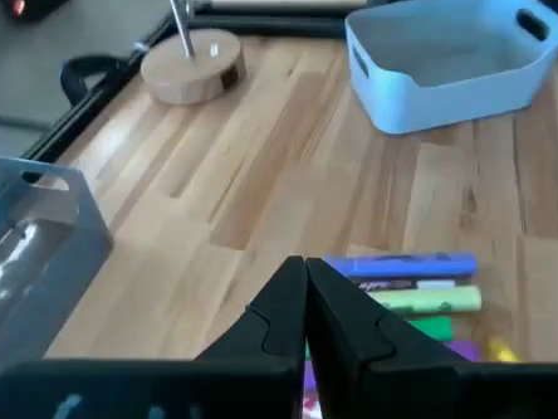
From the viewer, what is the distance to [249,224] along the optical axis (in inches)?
15.19

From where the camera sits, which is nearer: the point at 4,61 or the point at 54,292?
the point at 54,292

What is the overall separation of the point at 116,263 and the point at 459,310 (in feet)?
0.965

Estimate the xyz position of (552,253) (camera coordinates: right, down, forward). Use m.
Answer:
(0.222, 0.036, 0.330)

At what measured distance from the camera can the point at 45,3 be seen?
304.0 centimetres

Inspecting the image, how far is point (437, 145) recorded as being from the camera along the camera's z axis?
0.424m

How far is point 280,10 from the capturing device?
0.630 m

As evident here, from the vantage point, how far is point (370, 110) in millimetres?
453

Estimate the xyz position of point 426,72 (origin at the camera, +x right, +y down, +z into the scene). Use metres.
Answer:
(0.180, -0.167, 0.496)

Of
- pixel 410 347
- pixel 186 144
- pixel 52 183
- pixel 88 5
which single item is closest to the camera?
pixel 410 347

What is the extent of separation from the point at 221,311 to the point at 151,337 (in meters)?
0.059

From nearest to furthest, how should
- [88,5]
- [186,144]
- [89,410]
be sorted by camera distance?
[89,410] < [186,144] < [88,5]

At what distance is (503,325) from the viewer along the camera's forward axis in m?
0.297

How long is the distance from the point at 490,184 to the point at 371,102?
0.482 feet

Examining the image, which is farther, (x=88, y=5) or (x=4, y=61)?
(x=88, y=5)

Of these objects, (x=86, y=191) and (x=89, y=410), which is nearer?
(x=89, y=410)

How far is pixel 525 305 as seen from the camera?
1.001ft

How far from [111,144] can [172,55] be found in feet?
0.497

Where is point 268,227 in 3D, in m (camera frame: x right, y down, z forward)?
(-0.010, 0.016, 0.381)

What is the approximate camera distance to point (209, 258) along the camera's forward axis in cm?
36.6

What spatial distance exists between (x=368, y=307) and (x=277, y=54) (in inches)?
21.90

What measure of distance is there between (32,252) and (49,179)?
0.076 metres

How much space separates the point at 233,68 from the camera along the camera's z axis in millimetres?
519
